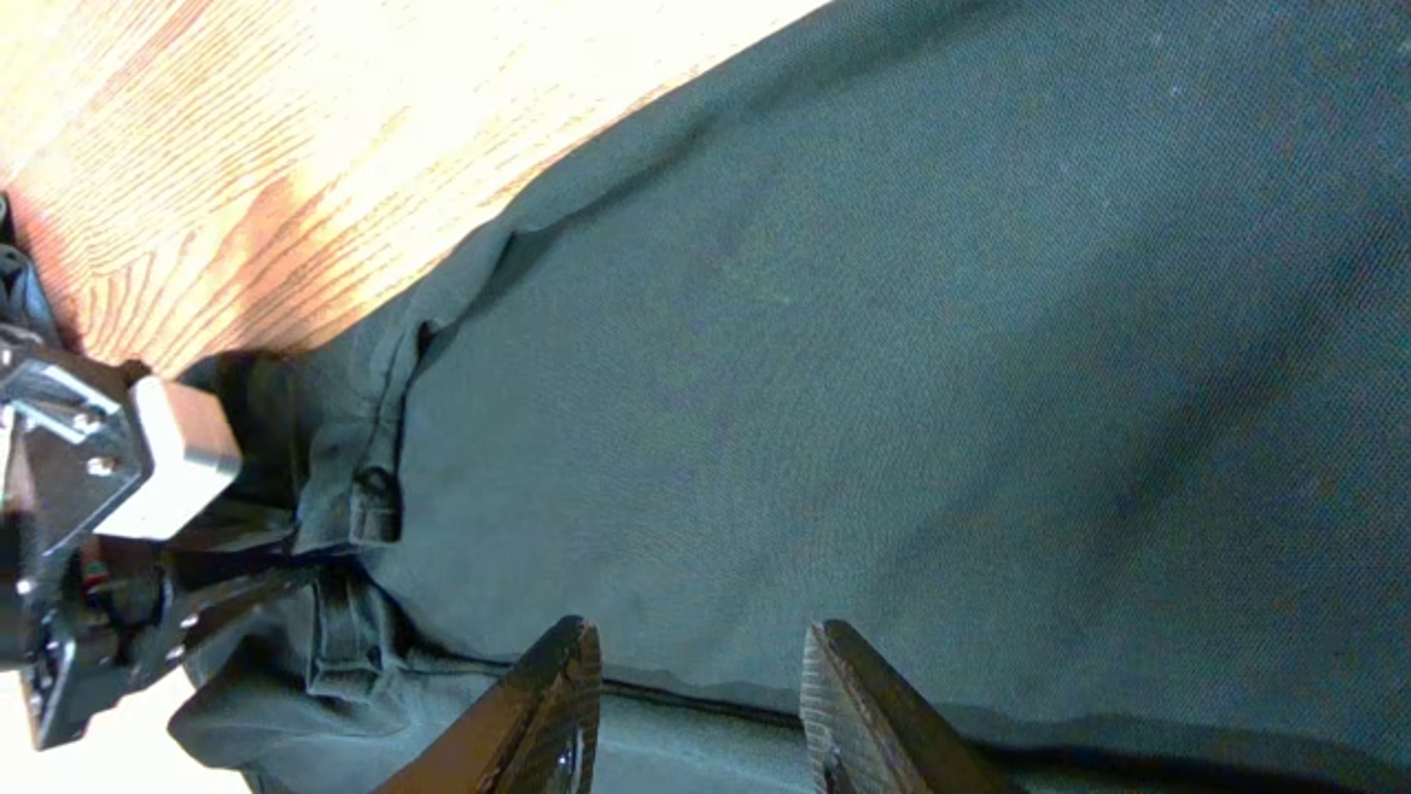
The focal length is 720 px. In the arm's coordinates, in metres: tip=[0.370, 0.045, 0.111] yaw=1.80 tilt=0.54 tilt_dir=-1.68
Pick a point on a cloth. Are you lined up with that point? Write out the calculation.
Cloth: at (927, 331)
Going straight down, the gripper lands at: (917, 426)
Gap right in the picture ≈ 0.001 m
Gap up in the picture ≈ 0.025 m
Picture right, in the arm's axes = (cos(yaw), sin(yaw)) = (cos(1.80), sin(1.80)) = (-0.227, 0.974)
Picture up, in the arm's axes = (-sin(yaw), cos(yaw)) = (-0.974, -0.227)
Move = gap right * picture right + gap up * picture up = 0.001 * (-0.227, 0.974) + 0.025 * (-0.974, -0.227) = (-0.025, -0.005) m
Goal = tip + move = (0.370, 0.045) + (-0.025, -0.005) = (0.345, 0.040) m
Length of the move = sqrt((-0.025)^2 + (-0.005)^2) = 0.025 m
Lined up (within 0.02 m)? 0.025 >= 0.02, so no
